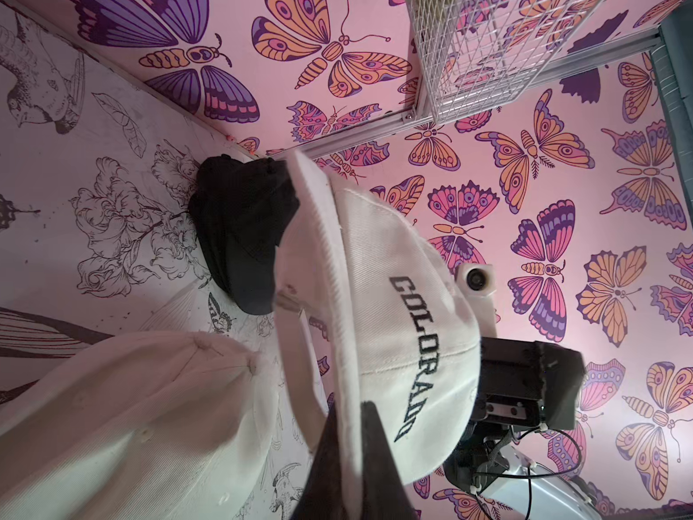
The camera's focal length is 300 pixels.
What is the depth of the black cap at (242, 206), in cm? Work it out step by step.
Physical size: about 16.8 cm
Opposite edges: (222, 288), (254, 160)
Size in the image = sqrt((254 - 222)^2 + (288 - 160)^2) = 132 px
Distance = focal length * physical size / size in the image = 300 * 16.8 / 132 = 38.2 cm
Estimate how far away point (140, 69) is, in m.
0.376
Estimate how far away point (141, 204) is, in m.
0.319
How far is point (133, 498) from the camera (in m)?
0.149
